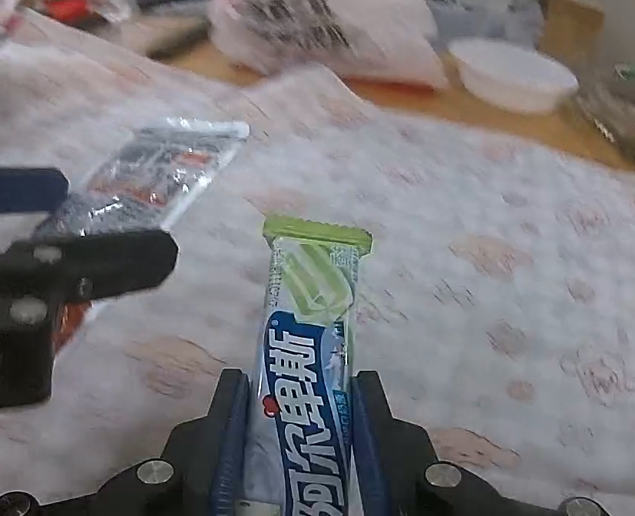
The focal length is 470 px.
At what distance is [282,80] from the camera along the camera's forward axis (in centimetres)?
36.7

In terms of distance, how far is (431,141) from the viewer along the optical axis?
369 millimetres

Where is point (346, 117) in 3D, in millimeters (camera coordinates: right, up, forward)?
(26, 119, 391)

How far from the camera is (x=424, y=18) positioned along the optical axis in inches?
17.07

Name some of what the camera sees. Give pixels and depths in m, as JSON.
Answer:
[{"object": "candy stick", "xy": [302, 419], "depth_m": 0.112}]

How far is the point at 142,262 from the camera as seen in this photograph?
130mm

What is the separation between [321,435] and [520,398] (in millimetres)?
131

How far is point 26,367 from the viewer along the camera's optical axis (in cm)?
7.4

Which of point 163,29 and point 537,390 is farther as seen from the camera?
point 163,29

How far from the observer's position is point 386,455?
0.085 metres

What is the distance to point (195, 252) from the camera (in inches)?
10.39

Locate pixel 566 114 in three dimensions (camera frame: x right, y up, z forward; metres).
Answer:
(0.268, 0.154, 0.441)

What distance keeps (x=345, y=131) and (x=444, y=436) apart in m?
0.262

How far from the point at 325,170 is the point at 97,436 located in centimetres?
23.0

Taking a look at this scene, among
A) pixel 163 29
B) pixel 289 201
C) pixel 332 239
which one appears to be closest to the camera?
pixel 332 239

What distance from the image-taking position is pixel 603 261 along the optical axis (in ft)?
0.891

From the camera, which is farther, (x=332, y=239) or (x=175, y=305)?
(x=175, y=305)

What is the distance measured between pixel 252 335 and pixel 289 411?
0.111 metres
